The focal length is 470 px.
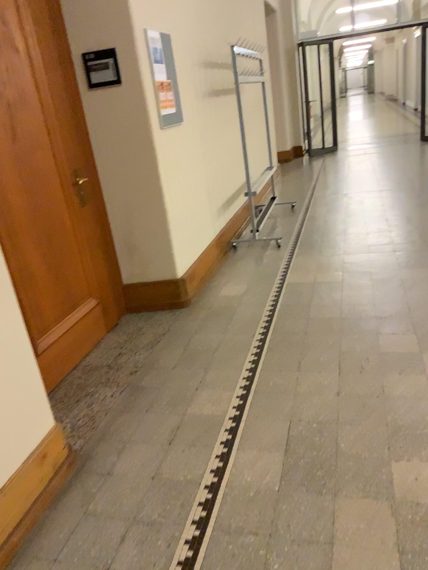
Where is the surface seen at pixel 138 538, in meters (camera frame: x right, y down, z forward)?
(-0.26, 0.89, 1.63)

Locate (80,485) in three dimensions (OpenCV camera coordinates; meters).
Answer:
(-0.53, 0.83, 1.91)

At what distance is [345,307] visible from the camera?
3092 mm

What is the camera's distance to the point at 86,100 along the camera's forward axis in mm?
3021

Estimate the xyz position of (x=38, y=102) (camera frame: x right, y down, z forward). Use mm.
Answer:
(-947, -955, 2568)

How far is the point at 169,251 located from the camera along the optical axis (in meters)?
3.34

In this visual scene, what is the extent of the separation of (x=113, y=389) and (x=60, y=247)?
0.88 meters

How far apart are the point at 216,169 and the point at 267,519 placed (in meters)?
3.37

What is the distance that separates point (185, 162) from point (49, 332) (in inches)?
67.0

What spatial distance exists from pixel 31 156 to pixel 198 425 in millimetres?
1629

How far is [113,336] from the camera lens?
10.3 feet

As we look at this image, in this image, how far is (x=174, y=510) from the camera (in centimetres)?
173

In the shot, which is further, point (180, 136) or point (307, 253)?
point (307, 253)

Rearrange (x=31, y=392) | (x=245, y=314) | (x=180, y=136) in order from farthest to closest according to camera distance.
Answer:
1. (x=180, y=136)
2. (x=245, y=314)
3. (x=31, y=392)

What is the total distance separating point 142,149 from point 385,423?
2.16 meters

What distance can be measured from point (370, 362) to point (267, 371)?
529 mm

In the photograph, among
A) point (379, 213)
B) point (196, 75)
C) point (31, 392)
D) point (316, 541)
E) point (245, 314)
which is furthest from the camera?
point (379, 213)

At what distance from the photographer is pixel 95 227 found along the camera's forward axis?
314 cm

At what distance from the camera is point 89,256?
3053mm

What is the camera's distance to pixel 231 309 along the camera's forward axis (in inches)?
130

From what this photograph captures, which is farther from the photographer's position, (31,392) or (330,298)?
(330,298)

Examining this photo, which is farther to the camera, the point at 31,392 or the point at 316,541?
the point at 31,392

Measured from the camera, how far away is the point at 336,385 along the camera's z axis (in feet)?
7.58
